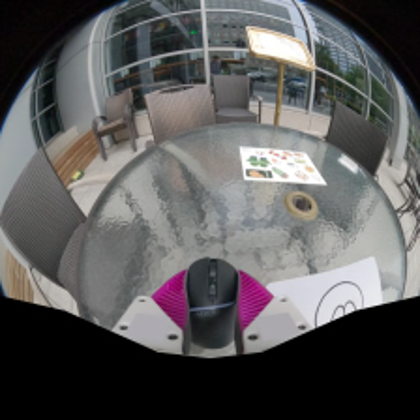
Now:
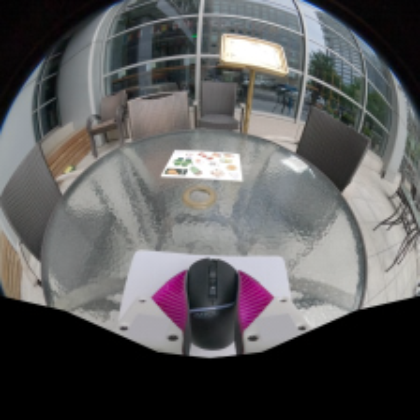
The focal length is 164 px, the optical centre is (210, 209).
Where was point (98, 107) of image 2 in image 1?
[103, 108]
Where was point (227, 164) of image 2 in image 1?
[302, 164]
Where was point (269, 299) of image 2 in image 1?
on the gripper
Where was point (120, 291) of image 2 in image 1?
hidden
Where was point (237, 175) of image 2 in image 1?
[317, 177]
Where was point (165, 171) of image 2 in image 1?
[245, 173]
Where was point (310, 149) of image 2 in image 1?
[337, 142]
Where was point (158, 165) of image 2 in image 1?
[230, 166]
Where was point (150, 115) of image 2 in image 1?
[172, 109]
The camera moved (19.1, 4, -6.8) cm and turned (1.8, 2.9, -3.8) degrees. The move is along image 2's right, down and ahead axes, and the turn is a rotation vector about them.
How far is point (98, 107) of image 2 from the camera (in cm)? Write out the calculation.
Match in image 1: (103, 108)
Lens distortion: too large to triangulate
Depth ≈ 194.3 cm
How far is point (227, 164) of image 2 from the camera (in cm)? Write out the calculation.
Match in image 1: (302, 164)
Lens distortion: too large to triangulate
Depth ≈ 47.4 cm
